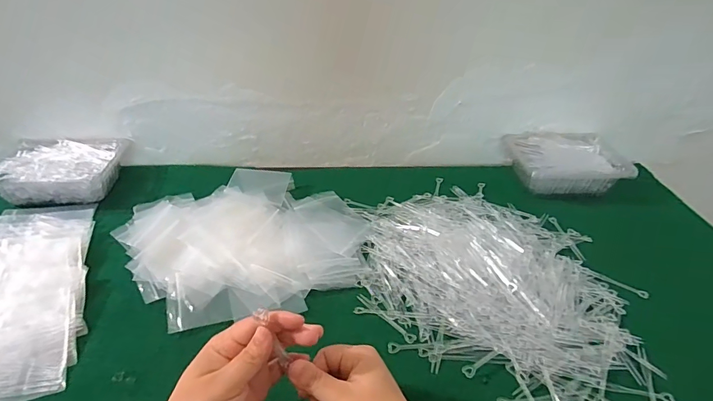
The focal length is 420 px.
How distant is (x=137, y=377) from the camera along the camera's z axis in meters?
0.41

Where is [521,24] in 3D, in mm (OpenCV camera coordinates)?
(256, -273, 647)

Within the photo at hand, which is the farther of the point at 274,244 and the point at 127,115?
the point at 127,115

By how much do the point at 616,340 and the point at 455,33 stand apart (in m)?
0.47

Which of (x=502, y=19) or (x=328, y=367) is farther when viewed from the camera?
(x=502, y=19)

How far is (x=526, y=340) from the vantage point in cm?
44.6

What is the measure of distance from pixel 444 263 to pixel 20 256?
50.6 cm

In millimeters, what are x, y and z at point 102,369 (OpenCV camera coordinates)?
(-254, 169, 418)

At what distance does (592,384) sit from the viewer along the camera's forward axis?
421 millimetres

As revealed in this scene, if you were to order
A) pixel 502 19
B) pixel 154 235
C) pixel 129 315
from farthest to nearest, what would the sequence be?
pixel 502 19, pixel 154 235, pixel 129 315

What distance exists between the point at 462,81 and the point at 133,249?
536mm

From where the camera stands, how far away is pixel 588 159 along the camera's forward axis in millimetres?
653

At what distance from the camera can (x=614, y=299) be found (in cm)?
51.0

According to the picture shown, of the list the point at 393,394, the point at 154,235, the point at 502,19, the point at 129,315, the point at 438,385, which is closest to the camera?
the point at 393,394

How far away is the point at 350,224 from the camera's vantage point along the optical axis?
0.60 meters

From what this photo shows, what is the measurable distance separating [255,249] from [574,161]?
49.9cm

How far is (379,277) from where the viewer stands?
1.713ft

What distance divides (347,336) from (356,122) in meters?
0.37

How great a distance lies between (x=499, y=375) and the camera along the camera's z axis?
16.87 inches

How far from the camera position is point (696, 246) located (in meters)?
0.62

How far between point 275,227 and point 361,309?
170 millimetres

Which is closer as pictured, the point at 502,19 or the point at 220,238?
the point at 220,238

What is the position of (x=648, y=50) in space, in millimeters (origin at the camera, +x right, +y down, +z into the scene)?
(498, -255, 712)
